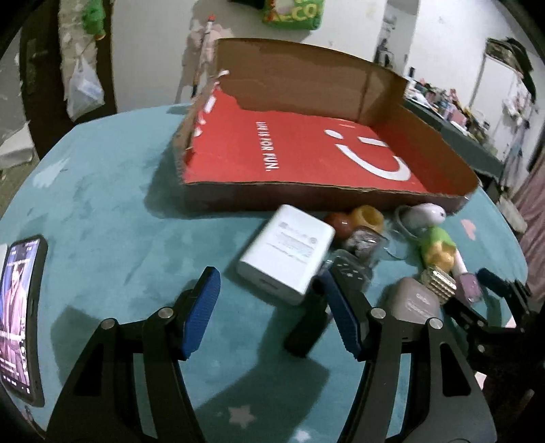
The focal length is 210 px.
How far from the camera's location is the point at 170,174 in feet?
0.655

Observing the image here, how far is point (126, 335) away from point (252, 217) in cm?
13.1

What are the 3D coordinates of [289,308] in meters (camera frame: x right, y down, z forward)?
(0.012, 0.058, 0.125)

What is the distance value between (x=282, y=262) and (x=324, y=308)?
38 millimetres

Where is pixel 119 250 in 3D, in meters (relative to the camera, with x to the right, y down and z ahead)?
(-0.117, 0.025, 0.132)

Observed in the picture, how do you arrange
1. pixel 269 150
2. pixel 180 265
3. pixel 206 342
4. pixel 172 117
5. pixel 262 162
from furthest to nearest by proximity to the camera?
pixel 172 117 → pixel 269 150 → pixel 262 162 → pixel 180 265 → pixel 206 342

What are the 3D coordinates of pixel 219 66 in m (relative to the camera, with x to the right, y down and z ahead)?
(-0.084, -0.248, 0.275)

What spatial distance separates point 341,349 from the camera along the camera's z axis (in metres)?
0.107

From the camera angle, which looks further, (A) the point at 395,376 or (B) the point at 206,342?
(B) the point at 206,342

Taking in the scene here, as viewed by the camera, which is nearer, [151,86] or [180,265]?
[180,265]

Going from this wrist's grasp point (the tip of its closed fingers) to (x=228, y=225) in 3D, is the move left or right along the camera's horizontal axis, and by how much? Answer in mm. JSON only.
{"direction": "left", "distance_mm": 33}

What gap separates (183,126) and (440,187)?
0.343m

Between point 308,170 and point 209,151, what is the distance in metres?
0.108

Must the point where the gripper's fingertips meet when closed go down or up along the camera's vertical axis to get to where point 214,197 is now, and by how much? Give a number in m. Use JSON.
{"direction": "up", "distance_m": 0.050}

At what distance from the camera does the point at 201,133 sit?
0.200 metres

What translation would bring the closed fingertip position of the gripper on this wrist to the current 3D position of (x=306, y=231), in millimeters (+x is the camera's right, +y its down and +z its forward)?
(24, -26, 10)

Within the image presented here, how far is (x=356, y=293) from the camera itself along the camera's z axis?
0.085 metres

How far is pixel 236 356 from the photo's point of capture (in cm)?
9.9

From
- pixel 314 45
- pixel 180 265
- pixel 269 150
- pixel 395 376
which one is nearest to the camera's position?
pixel 395 376

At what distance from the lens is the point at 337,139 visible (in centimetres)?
30.0

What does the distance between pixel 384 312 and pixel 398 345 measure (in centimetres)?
1.9

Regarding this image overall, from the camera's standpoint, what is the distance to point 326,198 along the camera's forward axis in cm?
16.3

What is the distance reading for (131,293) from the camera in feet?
0.369

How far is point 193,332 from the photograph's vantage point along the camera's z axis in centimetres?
6.7

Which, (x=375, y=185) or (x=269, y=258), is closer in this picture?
(x=269, y=258)

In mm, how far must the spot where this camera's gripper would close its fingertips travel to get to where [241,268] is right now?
19

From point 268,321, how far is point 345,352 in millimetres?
54
